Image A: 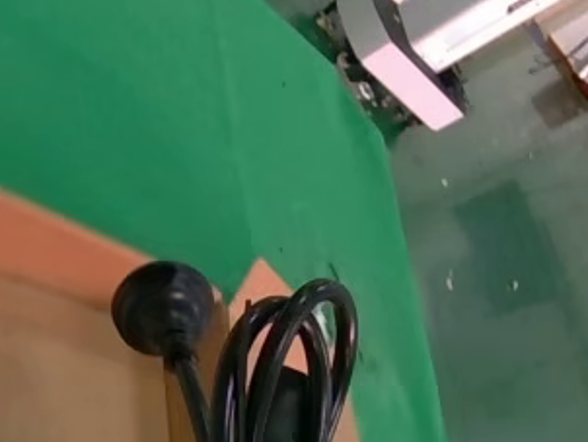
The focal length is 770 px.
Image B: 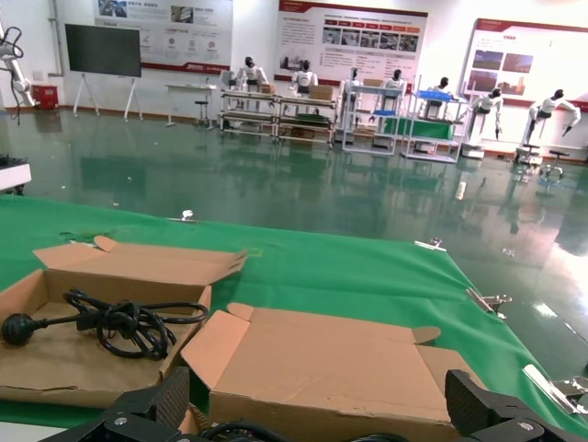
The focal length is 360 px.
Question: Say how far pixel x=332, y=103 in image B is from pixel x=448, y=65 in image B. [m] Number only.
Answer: 2.09

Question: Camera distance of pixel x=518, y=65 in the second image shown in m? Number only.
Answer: 5.58

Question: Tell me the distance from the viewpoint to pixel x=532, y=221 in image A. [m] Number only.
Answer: 4.87

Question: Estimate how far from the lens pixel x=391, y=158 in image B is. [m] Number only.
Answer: 5.44

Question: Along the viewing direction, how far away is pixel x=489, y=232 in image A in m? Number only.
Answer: 4.12

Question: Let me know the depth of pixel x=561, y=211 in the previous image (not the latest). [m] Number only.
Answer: 5.46

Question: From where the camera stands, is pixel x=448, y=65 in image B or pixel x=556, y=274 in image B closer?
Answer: pixel x=556, y=274 in image B

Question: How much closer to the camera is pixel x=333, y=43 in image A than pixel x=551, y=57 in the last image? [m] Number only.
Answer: 2.36

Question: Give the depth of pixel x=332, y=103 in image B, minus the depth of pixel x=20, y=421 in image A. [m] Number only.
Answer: 4.95

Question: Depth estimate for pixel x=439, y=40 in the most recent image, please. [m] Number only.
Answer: 5.64

